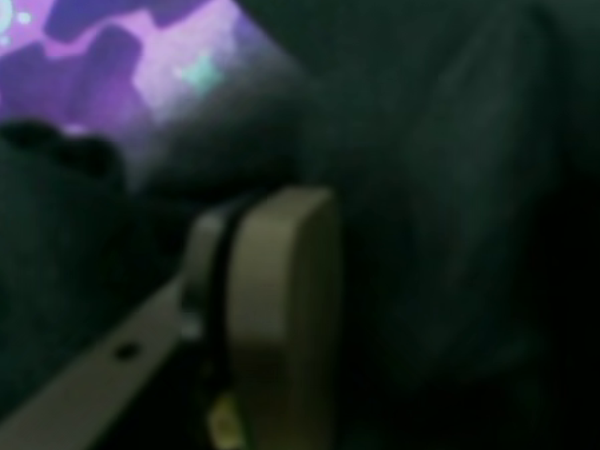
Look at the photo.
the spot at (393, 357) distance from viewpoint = 11.0 cm.
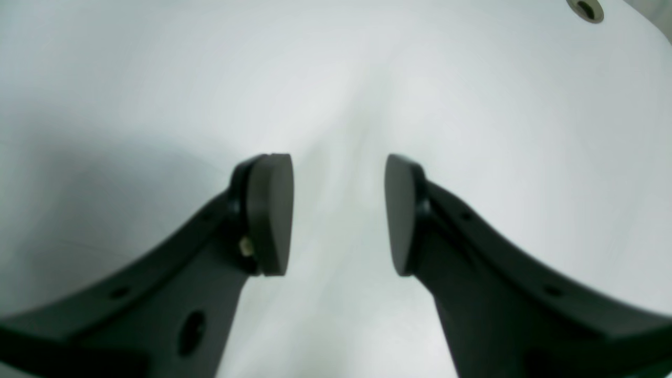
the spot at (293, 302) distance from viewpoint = 23.0 cm.
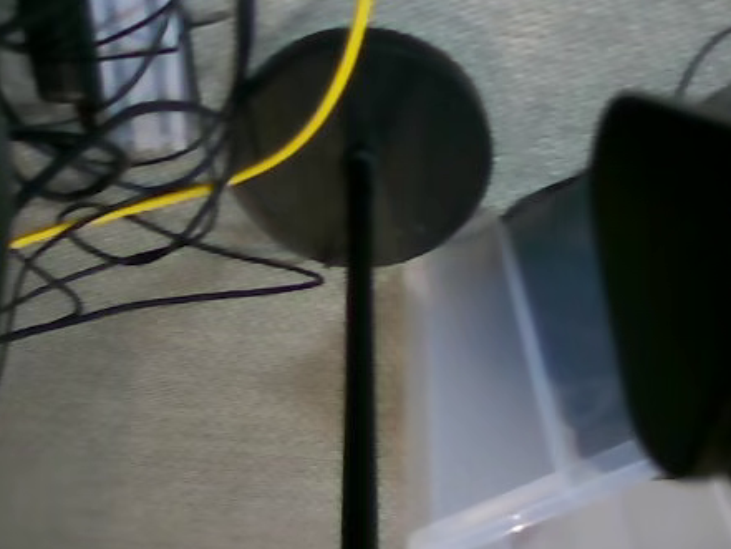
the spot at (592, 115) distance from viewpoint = 73.0 cm.
